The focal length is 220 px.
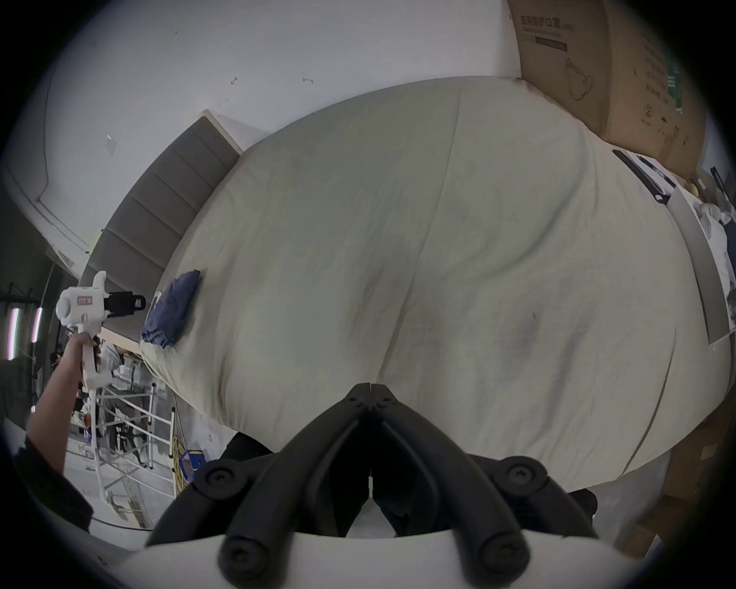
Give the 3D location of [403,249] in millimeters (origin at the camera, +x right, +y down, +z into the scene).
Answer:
(43, -55, 256)

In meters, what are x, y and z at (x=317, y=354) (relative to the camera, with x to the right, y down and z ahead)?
(-0.057, 0.067, 0.236)

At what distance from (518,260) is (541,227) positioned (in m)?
0.064

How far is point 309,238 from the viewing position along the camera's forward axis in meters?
0.328

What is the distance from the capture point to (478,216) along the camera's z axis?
0.781ft

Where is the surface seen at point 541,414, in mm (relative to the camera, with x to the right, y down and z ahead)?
(153, 105, 132)

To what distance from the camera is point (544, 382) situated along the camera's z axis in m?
0.143

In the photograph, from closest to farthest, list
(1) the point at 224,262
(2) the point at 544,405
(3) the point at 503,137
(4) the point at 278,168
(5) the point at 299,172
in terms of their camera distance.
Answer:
(2) the point at 544,405
(3) the point at 503,137
(1) the point at 224,262
(5) the point at 299,172
(4) the point at 278,168

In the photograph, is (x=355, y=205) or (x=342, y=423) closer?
(x=342, y=423)

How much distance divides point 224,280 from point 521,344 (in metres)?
0.491

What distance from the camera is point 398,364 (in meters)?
0.200

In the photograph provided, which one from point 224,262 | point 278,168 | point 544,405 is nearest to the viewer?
point 544,405

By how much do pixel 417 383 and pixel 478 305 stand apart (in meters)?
0.095

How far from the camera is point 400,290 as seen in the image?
0.234 meters

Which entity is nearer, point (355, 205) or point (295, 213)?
point (355, 205)

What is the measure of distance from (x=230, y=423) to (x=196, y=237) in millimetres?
660

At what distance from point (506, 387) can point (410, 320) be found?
0.113 meters

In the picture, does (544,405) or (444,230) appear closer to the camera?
(544,405)

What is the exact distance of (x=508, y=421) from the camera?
0.466 ft

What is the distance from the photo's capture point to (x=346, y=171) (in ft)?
1.250

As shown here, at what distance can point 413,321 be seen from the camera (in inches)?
8.44

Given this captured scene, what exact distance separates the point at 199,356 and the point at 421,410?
0.394m

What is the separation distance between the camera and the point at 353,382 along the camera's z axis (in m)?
0.207
